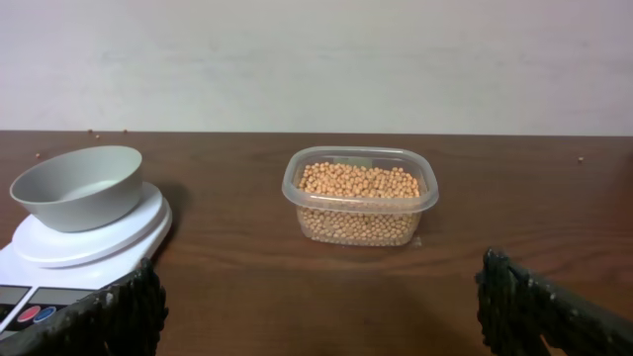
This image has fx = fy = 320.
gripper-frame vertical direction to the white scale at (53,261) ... down
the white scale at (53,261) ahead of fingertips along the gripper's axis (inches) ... 6.3
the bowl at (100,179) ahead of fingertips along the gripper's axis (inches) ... 11.0
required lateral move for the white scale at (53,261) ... left
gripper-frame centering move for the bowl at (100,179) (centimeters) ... 26.4 to the left and 9.5 down
